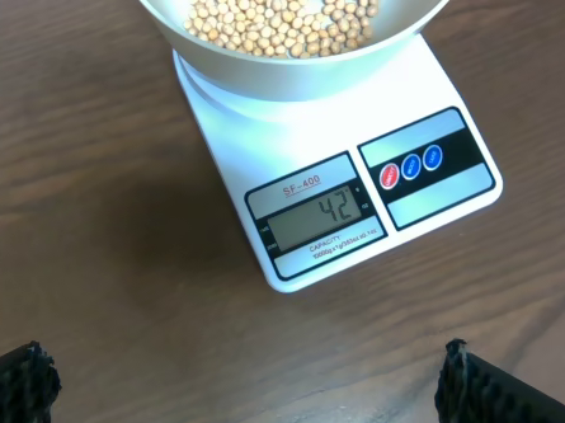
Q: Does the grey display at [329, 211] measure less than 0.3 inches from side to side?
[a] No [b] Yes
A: a
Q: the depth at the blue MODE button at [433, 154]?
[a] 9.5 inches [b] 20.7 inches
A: a
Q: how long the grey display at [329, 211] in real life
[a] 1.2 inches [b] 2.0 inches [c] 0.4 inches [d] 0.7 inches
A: b
